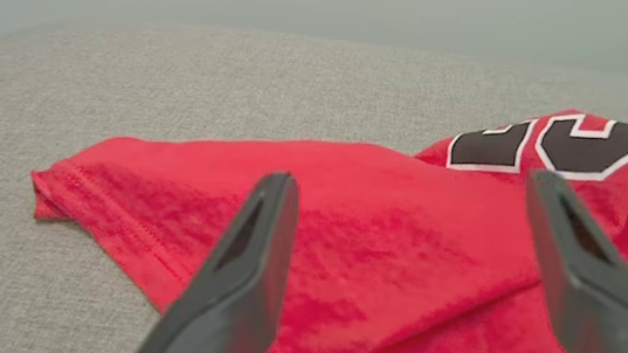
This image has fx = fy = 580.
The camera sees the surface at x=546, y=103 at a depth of fourteen inches.
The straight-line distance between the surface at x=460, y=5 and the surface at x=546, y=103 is fourteen inches.
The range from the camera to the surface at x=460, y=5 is twenty-six inches.
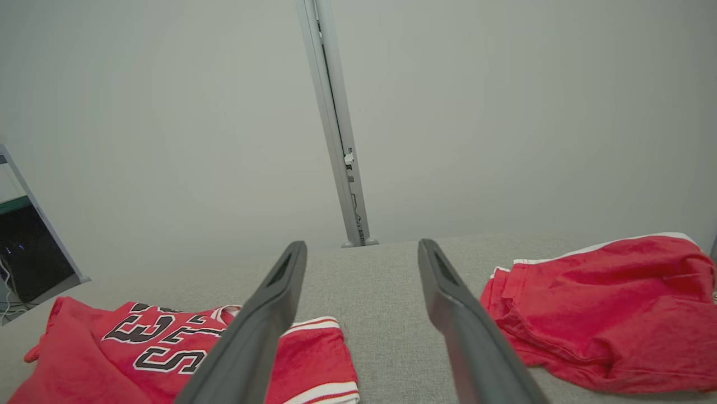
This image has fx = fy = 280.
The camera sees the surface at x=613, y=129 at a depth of twenty-four inches.
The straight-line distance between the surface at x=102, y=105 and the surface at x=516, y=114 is forty-one inches.
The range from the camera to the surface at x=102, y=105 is twenty-eight inches.
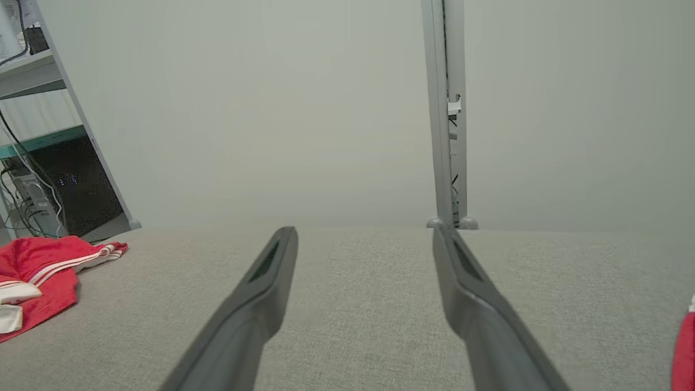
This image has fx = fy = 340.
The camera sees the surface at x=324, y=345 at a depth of eleven inches.
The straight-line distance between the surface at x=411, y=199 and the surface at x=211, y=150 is twenty inches.
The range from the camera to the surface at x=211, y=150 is thirty-four inches.
